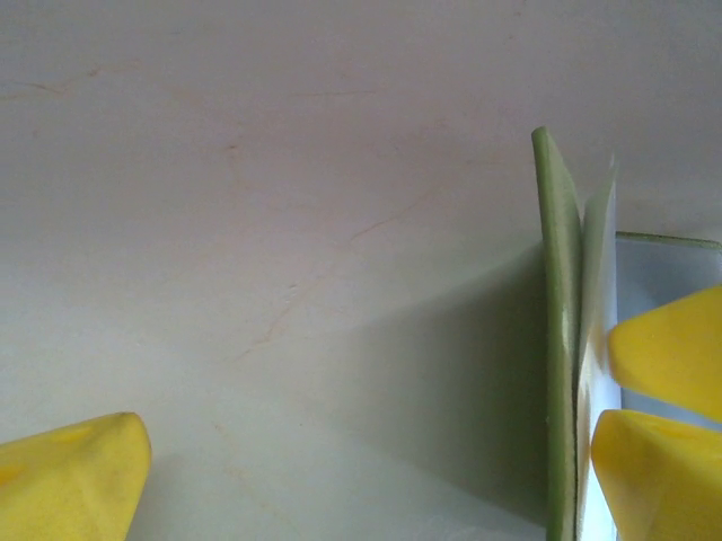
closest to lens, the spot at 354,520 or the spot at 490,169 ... The spot at 354,520.
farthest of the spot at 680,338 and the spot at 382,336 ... The spot at 382,336.
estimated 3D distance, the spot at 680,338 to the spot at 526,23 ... 138 mm.
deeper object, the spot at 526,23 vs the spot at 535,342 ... The spot at 526,23.
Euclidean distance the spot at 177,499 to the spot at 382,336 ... 69 mm.
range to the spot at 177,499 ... 111 mm.
